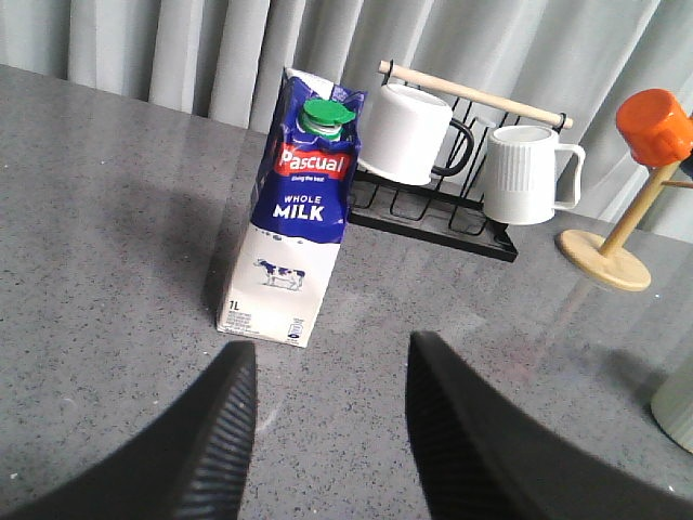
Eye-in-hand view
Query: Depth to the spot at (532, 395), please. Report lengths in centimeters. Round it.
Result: roughly 48cm
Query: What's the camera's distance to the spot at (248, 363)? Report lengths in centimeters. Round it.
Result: roughly 11cm
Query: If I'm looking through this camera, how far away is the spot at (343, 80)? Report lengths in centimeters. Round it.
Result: roughly 79cm
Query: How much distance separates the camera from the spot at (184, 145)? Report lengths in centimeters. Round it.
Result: roughly 66cm
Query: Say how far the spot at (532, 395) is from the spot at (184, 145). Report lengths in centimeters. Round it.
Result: roughly 48cm
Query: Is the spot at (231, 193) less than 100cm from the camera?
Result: yes
